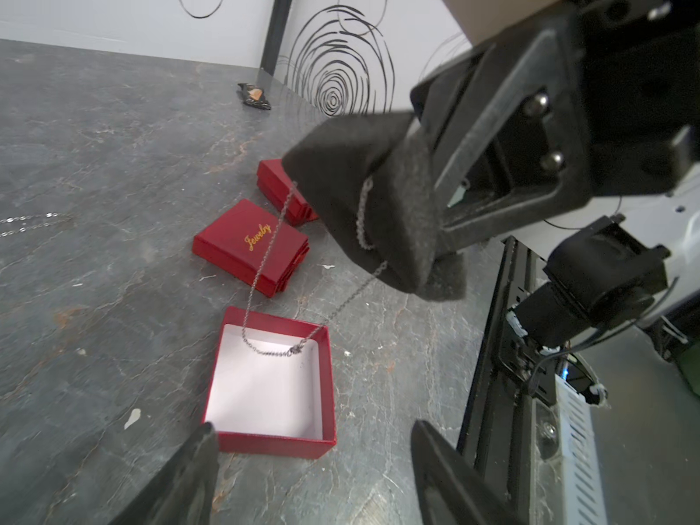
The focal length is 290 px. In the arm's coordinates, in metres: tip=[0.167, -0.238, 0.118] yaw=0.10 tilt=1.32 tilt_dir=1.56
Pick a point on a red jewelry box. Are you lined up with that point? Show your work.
Red jewelry box: pixel (268, 411)
Where the gripper would land, going straight down: (237, 507)
Gap right in the image ≈ 0.012 m
Gap up in the image ≈ 0.052 m
Image right, in the arm's axes = (cos(yaw), sin(yaw)) = (cos(0.10), sin(0.10)) = (0.995, 0.100)
Image up, in the arm's axes = (-sin(yaw), cos(yaw)) = (-0.100, 0.995)
Move = gap right · image right + gap up · image up = 0.012 · (0.995, 0.100) + 0.052 · (-0.100, 0.995) = (0.007, 0.053) m
Target = tip + move = (0.167, -0.238) + (0.007, 0.053) = (0.174, -0.185) m
Distance to move = √(0.007² + 0.053²) = 0.053 m
Lined up (within 0.02 m)? 0.053 ≥ 0.02, so no
